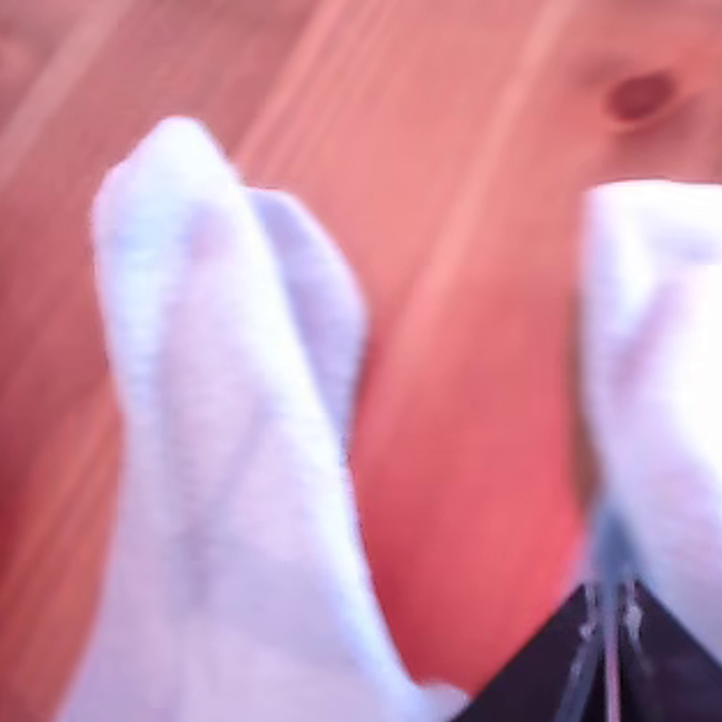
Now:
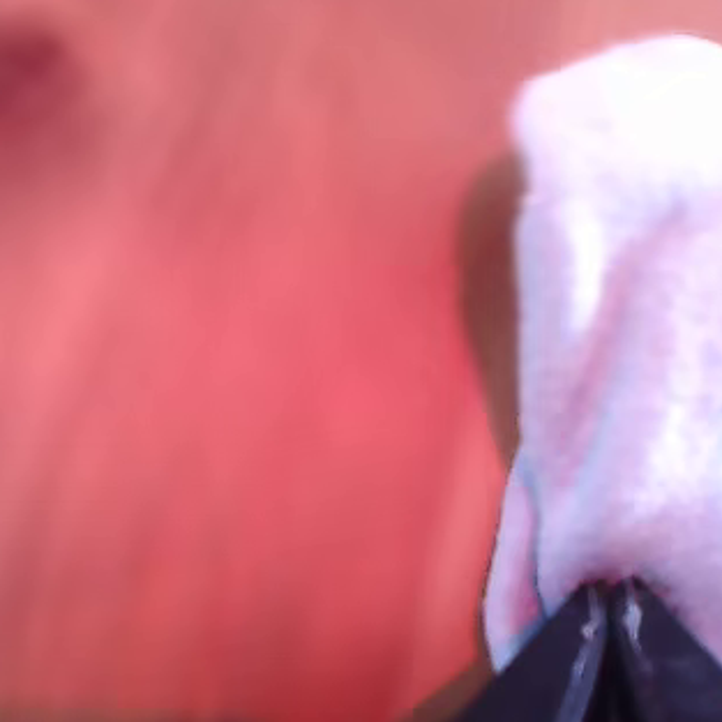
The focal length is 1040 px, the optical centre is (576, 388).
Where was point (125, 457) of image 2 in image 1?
hidden
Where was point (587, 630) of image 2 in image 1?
on the gripper
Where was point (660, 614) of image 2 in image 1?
on the gripper
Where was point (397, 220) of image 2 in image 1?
out of view
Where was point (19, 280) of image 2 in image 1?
hidden
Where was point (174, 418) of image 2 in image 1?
out of view
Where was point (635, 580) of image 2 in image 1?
moved
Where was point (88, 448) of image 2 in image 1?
hidden
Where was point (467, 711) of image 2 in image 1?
on the gripper
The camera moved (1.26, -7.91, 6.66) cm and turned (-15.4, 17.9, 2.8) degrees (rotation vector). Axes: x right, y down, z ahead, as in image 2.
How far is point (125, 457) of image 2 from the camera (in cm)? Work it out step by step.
In image 1: hidden, so can't triangulate
Depth by eye ≈ 12.2 cm
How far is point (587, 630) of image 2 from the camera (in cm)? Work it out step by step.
In image 1: it moves with the camera, so can't triangulate
Depth by eye ≈ 11.5 cm
